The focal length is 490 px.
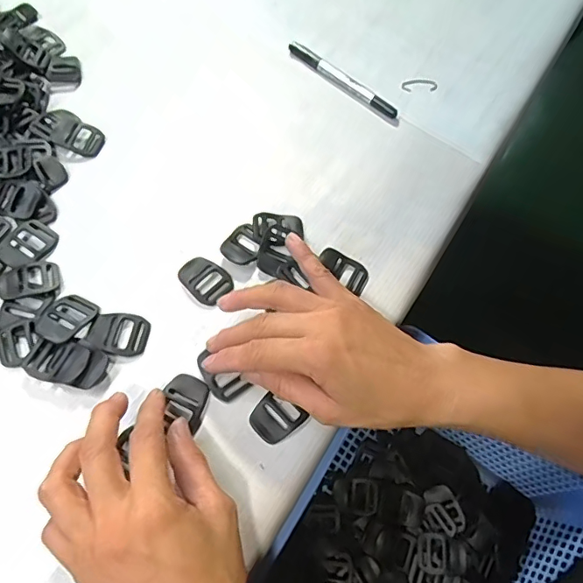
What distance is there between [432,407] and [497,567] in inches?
9.10

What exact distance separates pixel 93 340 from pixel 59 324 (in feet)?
0.078

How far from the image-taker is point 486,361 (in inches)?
11.94

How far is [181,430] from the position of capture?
28.3cm

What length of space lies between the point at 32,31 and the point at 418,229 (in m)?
0.404

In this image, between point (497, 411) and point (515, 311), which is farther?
point (515, 311)

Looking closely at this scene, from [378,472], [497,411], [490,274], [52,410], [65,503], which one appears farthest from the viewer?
[490,274]

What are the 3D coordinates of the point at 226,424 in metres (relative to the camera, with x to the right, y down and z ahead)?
(-0.041, 0.083, 0.309)

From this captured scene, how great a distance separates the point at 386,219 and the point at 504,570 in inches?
12.02

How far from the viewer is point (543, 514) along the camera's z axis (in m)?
0.443

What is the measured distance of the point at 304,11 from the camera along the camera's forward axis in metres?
0.519

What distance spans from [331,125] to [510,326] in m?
0.532

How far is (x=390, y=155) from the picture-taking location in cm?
43.0

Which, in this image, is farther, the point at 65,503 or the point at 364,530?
the point at 364,530

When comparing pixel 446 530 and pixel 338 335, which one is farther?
pixel 446 530

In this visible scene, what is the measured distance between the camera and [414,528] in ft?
1.359

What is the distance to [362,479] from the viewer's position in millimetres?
428

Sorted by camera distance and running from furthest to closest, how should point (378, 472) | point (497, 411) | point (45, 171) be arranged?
point (378, 472) → point (45, 171) → point (497, 411)

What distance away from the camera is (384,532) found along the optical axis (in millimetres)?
409

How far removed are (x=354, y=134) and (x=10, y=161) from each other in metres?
0.286

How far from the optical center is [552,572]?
397 mm

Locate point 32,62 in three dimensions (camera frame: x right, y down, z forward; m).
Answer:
(-0.235, -0.208, 0.441)

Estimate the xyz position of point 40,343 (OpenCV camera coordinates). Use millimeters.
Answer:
(-161, 33, 318)
